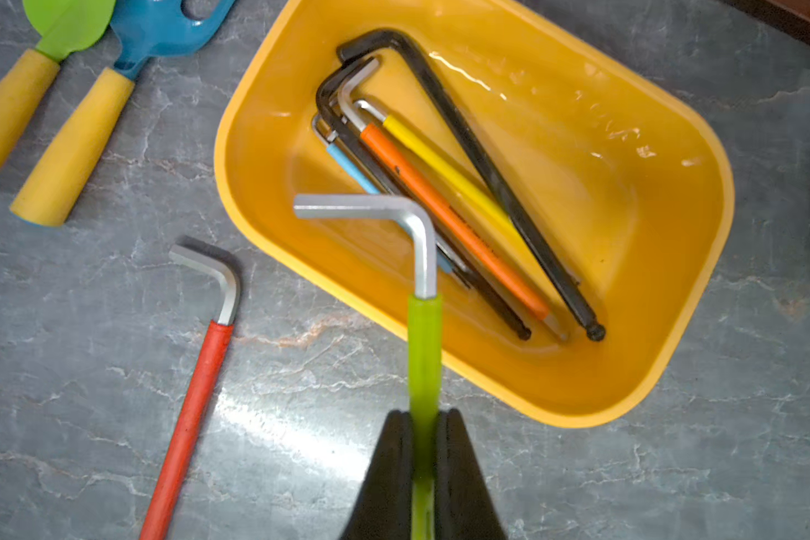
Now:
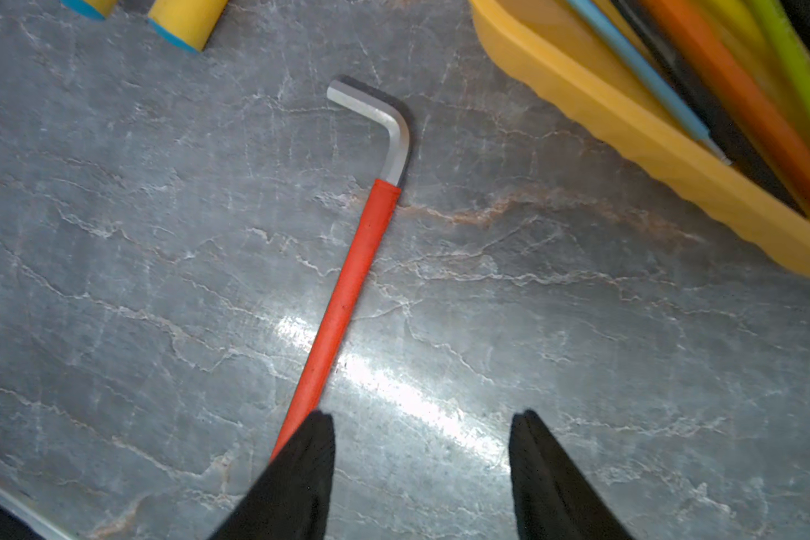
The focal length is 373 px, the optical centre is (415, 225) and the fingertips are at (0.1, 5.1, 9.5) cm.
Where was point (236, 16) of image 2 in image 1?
[94, 193]
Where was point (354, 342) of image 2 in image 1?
[203, 455]
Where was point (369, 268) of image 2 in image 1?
[211, 392]
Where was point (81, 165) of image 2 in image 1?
out of view
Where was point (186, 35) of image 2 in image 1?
[44, 219]
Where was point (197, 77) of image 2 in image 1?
[61, 244]
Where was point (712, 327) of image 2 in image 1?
[476, 406]
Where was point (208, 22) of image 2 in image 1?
[66, 205]
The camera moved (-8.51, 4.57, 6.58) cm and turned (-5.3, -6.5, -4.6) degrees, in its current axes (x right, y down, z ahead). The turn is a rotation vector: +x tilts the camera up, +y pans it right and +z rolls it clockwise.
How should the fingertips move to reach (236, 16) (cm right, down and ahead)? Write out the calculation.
Same point in image 1: (94, 193)
Lens distortion: small, but non-square pixels can throw off triangulation
Depth ≈ 20.0 cm
Right of the camera ≈ -9.7 cm
Down from the camera ≈ -10.4 cm
Offset = (right, down, depth) - fingertips = (-9.7, -10.4, 20.0) - (0.1, 5.1, 9.5) = (-9.8, -15.5, 10.5) cm
Between the fingers? no
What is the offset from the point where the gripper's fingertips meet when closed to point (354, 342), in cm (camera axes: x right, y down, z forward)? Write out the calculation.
Same point in image 1: (203, 455)
Lens distortion: small
Without the rotation = (203, 455) rotated by (5.3, 6.5, 4.6) degrees = (250, 385)
Disparity in x = 250 - 354 = -104 px
Pixels from centre = 250 - 415 = -165 px
Depth = (focal length · move right - pixels from centre · move ahead) / disparity = (373 · (-8.51) - (-165) · 6.58) / (-104) = (-3174.23 - (-1085.7)) / (-104) = -2088.53 / (-104) = 20.1 cm
Right of the camera ≈ -3.3 cm
Down from the camera ≈ 5.9 cm
Offset = (right, down, depth) - fingertips = (-3.3, 5.9, 20.1) - (0.1, 5.1, 9.5) = (-3.4, 0.8, 10.6) cm
Between the fingers? no
